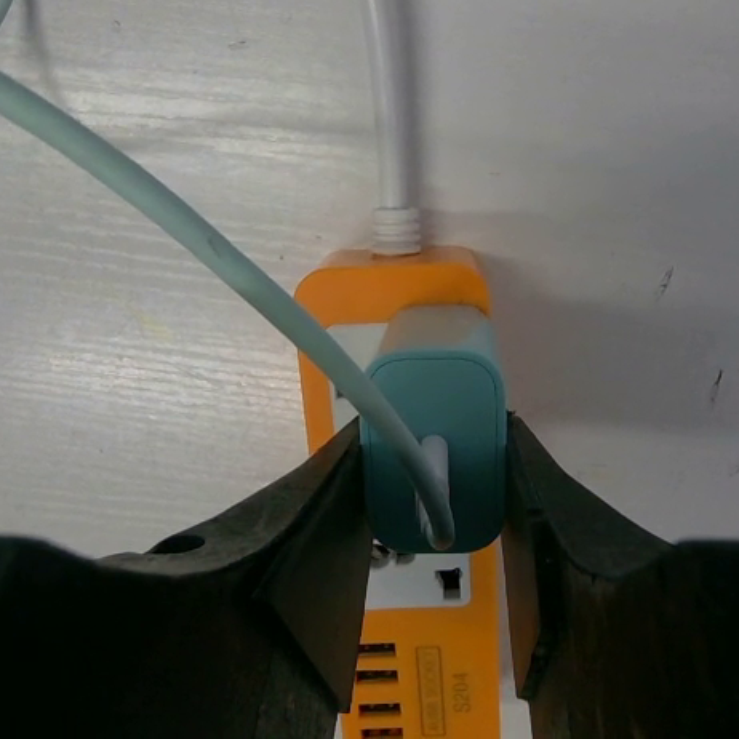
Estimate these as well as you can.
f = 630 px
left/right shift for the yellow plug block at (x=427, y=651) (mm; positive means left):
+4
range to the teal plug from gripper tips (mm):
29
